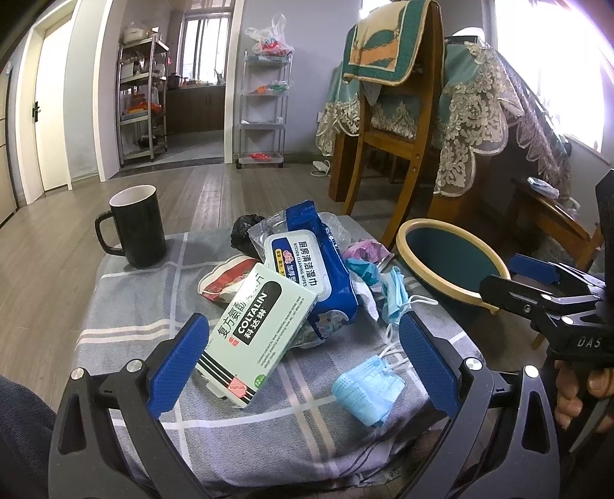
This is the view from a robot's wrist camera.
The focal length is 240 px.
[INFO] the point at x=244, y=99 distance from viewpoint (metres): 1.42
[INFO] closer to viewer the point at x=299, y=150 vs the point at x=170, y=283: point at x=170, y=283
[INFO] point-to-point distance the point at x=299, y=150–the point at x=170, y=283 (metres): 1.67
